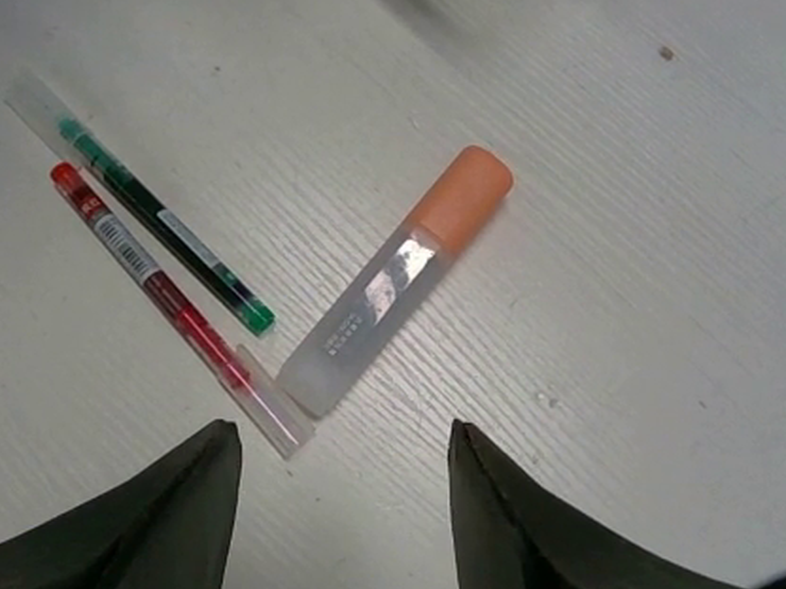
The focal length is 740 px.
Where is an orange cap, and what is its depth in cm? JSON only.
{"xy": [473, 187], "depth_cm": 27.6}
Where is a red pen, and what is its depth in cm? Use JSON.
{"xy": [250, 386], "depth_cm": 27.3}
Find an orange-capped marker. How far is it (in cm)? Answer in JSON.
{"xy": [439, 229], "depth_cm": 27.5}
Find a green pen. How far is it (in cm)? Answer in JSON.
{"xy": [44, 112], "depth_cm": 29.2}
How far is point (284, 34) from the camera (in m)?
0.303
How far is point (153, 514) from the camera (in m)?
0.096
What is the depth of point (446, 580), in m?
0.266
